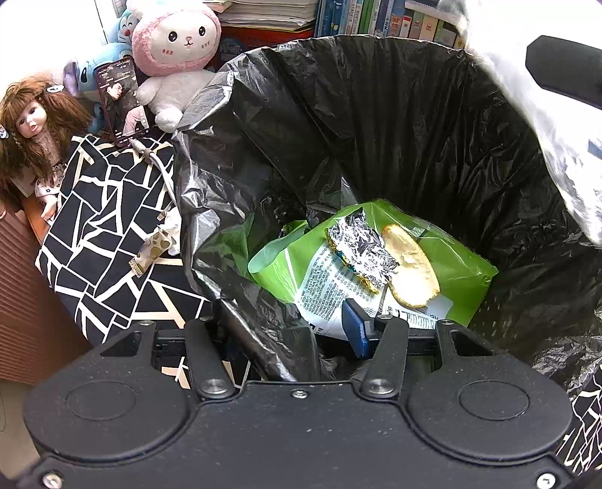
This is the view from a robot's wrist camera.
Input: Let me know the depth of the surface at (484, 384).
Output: 52 millimeters
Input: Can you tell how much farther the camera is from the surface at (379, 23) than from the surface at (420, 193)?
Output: 95 millimeters
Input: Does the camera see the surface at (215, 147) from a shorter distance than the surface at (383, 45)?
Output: yes
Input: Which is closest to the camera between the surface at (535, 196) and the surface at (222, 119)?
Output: the surface at (222, 119)
